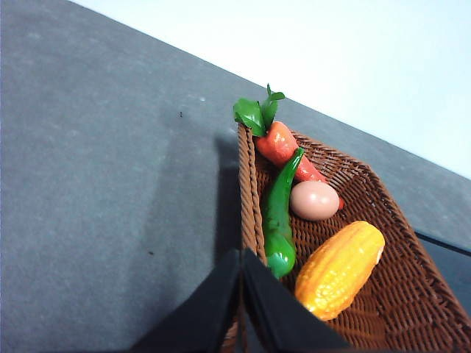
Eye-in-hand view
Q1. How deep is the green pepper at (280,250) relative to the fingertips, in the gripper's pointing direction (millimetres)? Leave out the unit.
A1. 120

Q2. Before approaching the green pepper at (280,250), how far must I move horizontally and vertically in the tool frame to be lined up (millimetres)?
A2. right: 30, then down: 75

